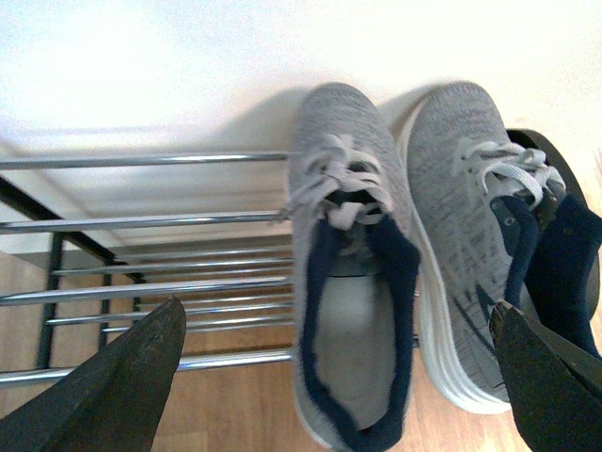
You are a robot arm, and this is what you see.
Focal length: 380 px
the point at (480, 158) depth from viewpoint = 11 inches
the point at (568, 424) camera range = 3 inches
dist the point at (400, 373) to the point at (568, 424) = 6 inches
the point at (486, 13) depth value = 10 inches
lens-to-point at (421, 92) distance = 13 inches
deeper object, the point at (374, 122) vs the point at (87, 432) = the point at (374, 122)
